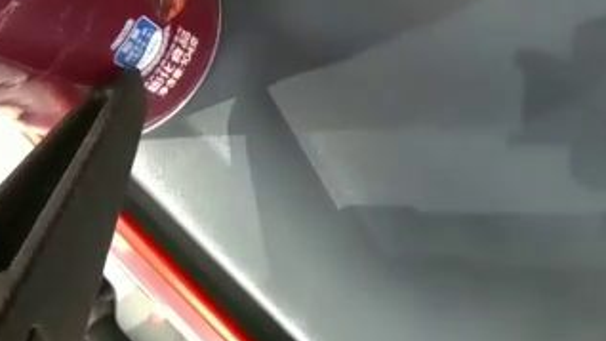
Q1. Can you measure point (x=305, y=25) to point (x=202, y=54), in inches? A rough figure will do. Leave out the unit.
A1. 1

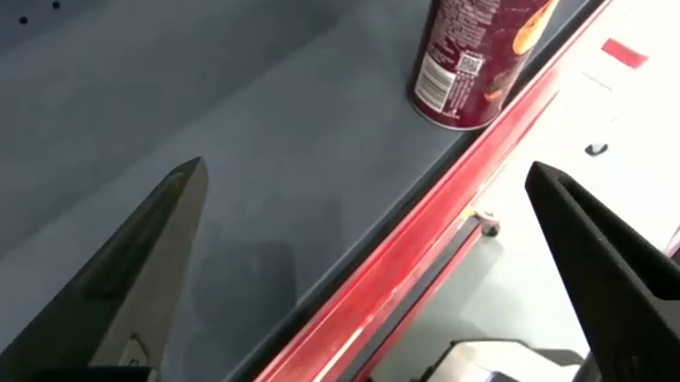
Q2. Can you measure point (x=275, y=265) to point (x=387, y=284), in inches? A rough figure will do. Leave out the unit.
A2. 3

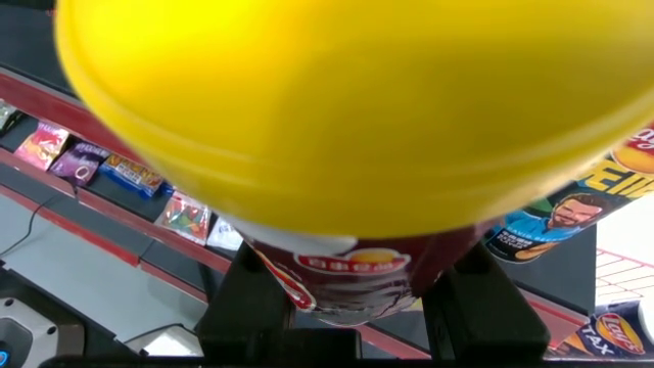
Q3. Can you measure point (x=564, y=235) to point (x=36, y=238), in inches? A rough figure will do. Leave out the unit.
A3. 61

